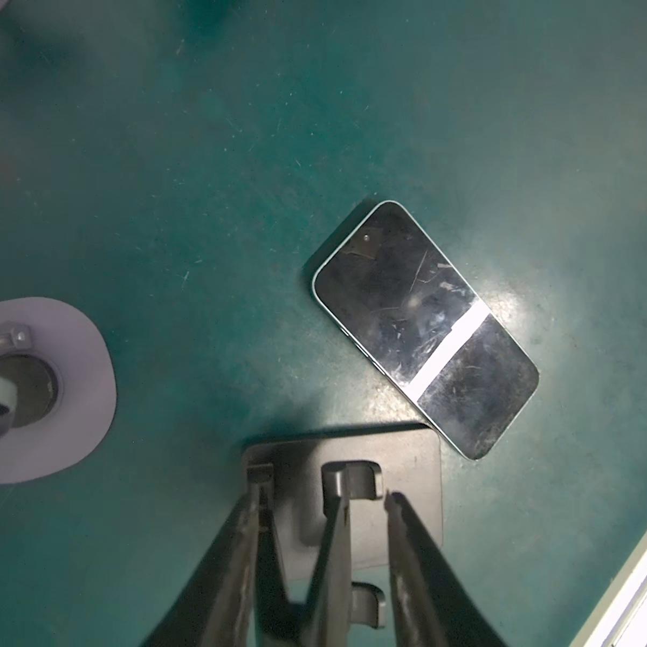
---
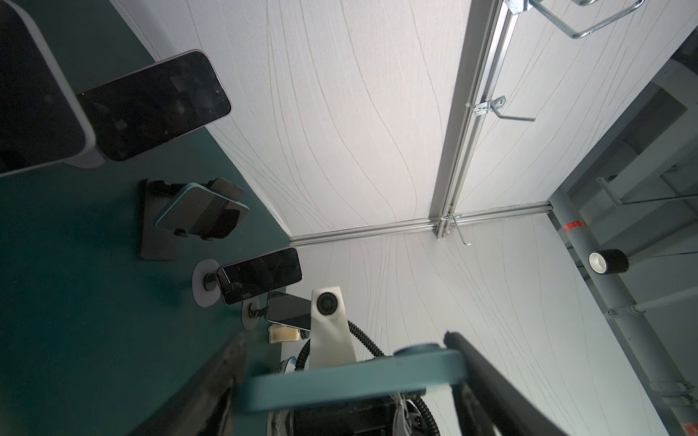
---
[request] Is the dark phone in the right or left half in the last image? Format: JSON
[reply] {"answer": "left"}
